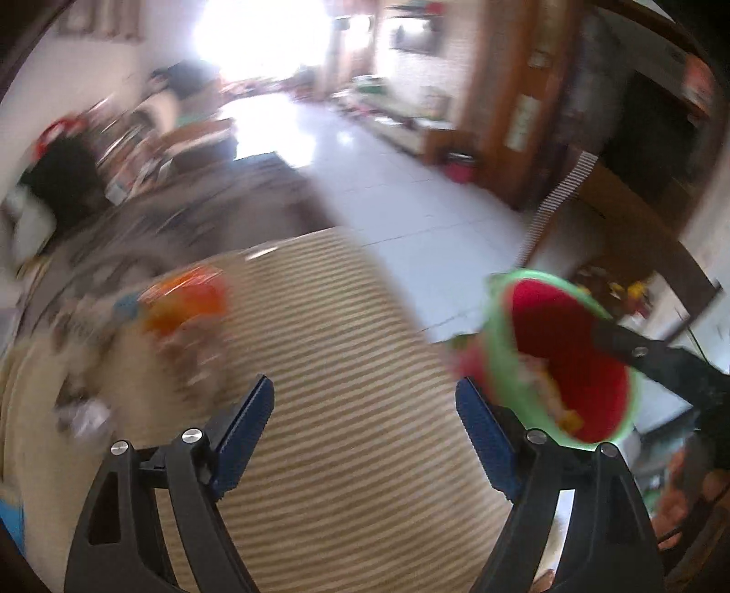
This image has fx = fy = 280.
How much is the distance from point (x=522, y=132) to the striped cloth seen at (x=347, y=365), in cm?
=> That's roughly 223.2 cm.
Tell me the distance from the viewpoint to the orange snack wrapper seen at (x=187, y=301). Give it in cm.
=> Roughly 24.8 cm from the viewpoint.
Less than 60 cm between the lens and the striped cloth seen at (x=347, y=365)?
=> yes
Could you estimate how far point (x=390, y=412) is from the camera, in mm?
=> Looks like 246 mm.
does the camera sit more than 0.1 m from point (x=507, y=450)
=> no
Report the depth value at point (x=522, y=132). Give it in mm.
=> I'd estimate 1565 mm.
